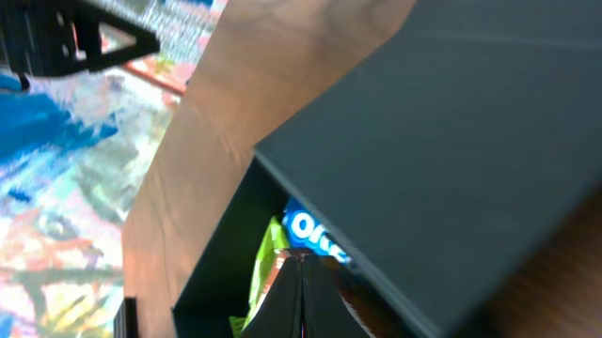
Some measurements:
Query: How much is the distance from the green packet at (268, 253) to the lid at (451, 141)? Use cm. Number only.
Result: 17.9
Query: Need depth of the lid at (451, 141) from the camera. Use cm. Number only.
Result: 17.1
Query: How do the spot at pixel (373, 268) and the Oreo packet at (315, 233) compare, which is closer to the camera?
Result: spot at pixel (373, 268)
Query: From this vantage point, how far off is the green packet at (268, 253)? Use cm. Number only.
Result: 27.4
